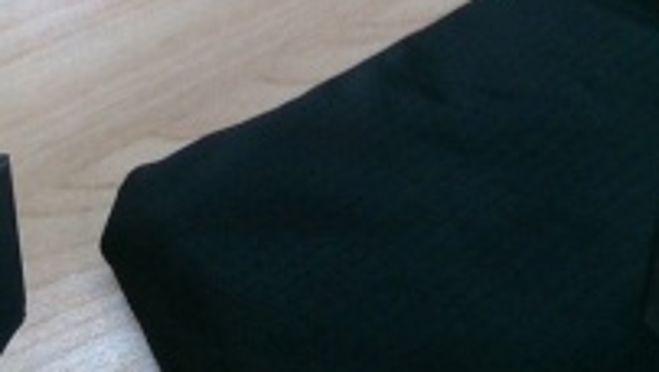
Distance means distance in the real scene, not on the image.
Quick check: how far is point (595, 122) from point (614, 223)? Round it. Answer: ~2cm
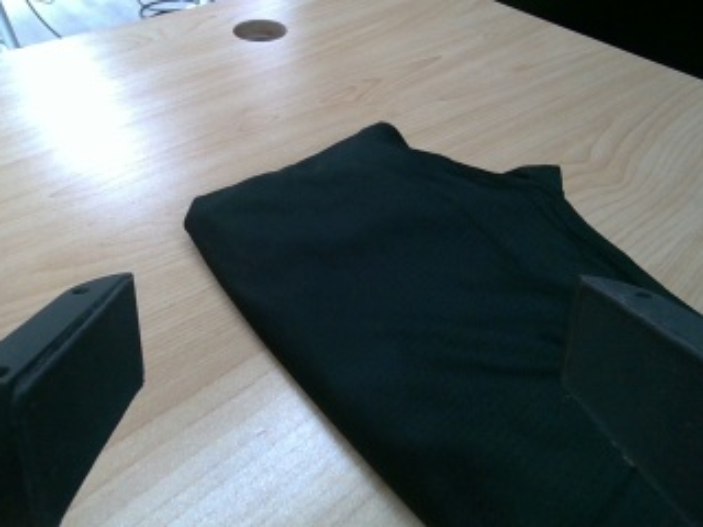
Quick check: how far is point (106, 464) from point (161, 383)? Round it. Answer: ~4cm
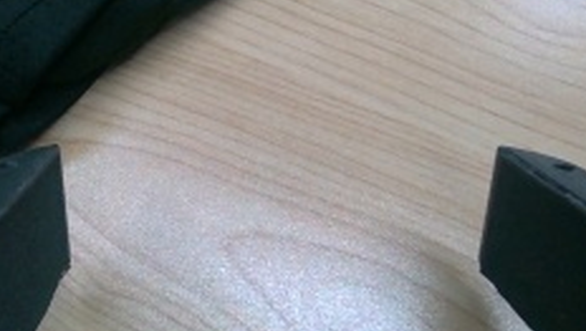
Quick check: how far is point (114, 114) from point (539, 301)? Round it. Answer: ~10cm
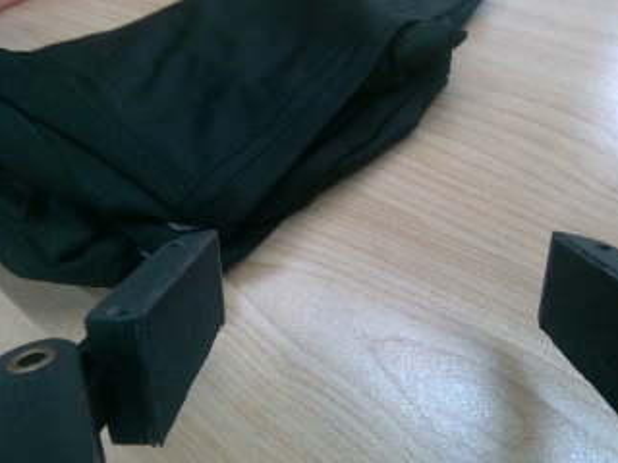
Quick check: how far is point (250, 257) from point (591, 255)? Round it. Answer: ~10cm
